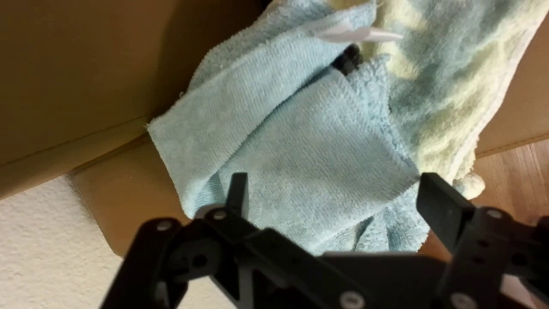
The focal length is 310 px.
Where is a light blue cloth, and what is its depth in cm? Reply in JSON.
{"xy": [273, 118], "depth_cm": 17.4}
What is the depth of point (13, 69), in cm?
15.2
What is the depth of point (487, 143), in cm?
20.0
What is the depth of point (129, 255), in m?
0.094
